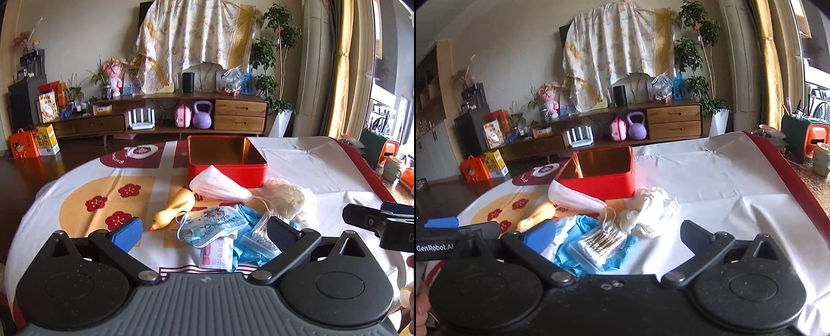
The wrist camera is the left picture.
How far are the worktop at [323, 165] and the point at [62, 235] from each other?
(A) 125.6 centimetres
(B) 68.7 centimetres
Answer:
B
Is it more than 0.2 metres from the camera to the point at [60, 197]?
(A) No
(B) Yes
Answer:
B
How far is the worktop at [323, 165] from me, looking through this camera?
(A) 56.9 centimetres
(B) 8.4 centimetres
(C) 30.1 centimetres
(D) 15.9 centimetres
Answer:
A
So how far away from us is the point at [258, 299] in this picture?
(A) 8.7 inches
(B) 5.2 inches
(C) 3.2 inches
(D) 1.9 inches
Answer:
D
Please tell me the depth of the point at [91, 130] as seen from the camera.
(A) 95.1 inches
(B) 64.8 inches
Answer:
B
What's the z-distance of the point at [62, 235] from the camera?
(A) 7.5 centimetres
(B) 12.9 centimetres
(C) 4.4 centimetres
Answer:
A
